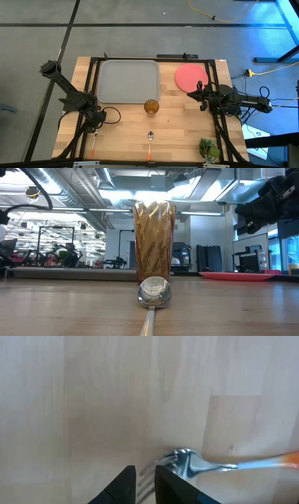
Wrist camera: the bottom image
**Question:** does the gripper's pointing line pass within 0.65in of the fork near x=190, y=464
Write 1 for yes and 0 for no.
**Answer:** 0

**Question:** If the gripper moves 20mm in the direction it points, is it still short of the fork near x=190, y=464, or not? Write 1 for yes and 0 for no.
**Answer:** 1

